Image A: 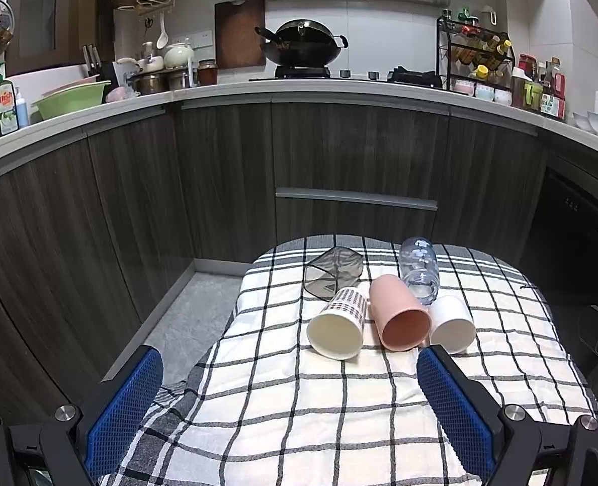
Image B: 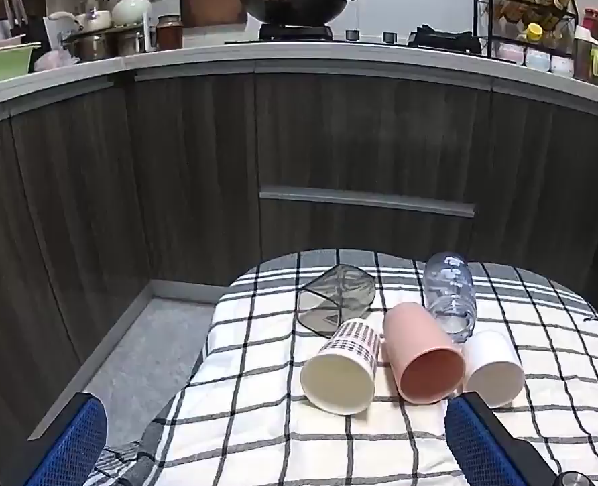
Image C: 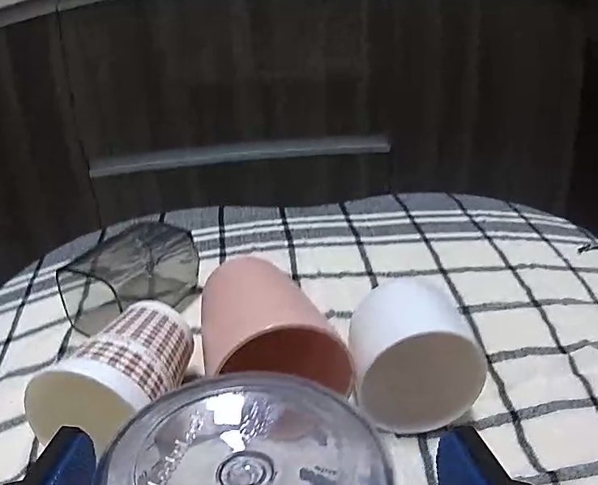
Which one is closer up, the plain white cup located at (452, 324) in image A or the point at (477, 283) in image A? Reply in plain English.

Should be the plain white cup located at (452, 324) in image A.

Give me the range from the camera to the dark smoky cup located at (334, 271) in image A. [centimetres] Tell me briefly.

Roughly 49.0 cm.

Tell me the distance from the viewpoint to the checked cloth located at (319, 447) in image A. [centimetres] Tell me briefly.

I'd estimate 27.6 cm.

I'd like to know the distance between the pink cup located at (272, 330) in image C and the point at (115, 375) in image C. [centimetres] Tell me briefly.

About 7.6 cm apart.

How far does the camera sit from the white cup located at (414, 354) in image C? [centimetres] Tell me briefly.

23.0 cm or so.

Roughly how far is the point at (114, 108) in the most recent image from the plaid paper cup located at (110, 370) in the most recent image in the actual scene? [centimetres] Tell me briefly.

Around 78.9 cm.

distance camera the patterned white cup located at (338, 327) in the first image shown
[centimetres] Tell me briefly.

I'd say 37.3 cm.

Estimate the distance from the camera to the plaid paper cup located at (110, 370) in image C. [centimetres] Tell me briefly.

That's 21.0 cm.

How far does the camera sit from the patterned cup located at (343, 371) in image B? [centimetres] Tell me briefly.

Approximately 37.2 cm.

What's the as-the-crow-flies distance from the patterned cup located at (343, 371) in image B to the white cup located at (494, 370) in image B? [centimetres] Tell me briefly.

Roughly 15.7 cm in a straight line.

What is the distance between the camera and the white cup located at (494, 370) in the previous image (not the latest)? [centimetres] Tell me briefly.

I'd say 36.9 cm.

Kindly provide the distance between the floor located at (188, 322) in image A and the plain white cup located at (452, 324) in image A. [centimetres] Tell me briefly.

Just about 101.1 cm.

